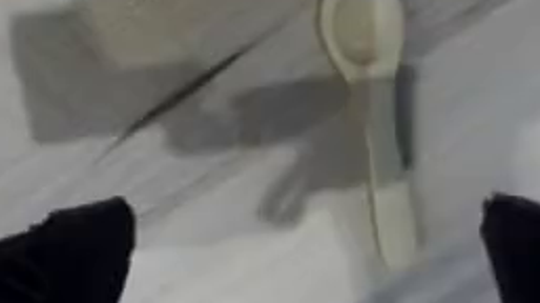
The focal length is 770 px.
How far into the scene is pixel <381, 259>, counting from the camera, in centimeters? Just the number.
28.3
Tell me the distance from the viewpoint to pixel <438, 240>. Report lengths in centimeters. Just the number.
28.3
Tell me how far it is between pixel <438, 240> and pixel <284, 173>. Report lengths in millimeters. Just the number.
67
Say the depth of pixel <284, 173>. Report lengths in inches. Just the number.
10.2
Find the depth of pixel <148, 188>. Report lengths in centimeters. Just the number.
25.7
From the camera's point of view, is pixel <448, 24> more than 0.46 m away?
no
